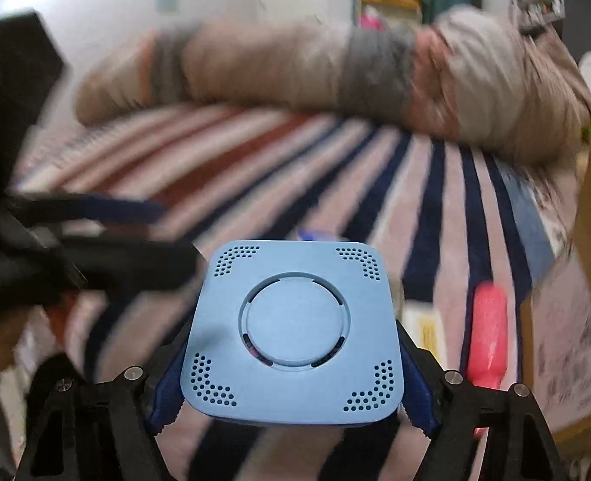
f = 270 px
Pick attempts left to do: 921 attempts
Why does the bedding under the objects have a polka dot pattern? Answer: The bedding isn't polka-dotted; it has stripes.
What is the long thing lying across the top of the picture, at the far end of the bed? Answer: It is a rolled-up quilt or blanket with patches of beige, grey and orange.
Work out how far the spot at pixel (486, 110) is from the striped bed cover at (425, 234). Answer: 377 mm
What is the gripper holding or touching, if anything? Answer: a light blue rounded-square object
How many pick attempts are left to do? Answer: There are 921 pick attempts left to do.
